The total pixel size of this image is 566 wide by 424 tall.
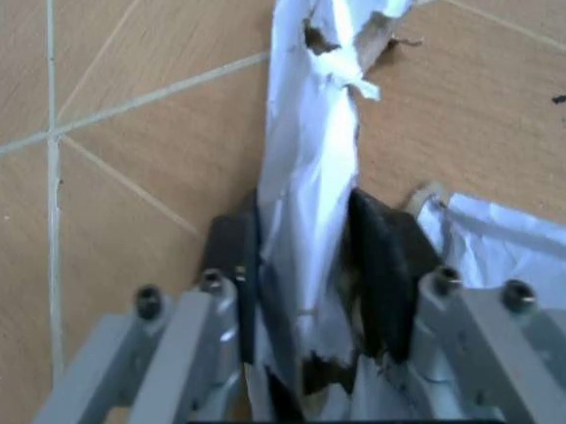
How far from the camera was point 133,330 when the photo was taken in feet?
0.257

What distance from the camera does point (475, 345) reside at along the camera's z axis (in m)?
0.071

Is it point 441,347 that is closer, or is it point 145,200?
point 441,347

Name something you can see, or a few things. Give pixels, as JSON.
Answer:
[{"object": "crumpled white wrapper", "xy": [309, 168]}]

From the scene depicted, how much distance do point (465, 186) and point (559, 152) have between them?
4.4 centimetres

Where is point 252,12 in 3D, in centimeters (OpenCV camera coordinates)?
(-1.7, -8.1, 17.0)

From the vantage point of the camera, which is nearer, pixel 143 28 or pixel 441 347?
pixel 441 347

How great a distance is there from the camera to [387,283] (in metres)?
0.098

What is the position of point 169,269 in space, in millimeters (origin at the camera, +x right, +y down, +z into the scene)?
(-49, 18, 134)

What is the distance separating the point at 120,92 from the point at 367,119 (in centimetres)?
12.4

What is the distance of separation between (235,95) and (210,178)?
0.117 ft

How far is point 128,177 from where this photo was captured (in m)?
0.146

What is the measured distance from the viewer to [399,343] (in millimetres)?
92

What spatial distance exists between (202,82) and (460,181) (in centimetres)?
12.6

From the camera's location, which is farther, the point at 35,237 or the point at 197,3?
the point at 197,3

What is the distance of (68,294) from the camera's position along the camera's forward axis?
0.132 metres

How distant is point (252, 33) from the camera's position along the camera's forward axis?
0.166 m

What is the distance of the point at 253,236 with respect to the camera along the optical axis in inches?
4.31
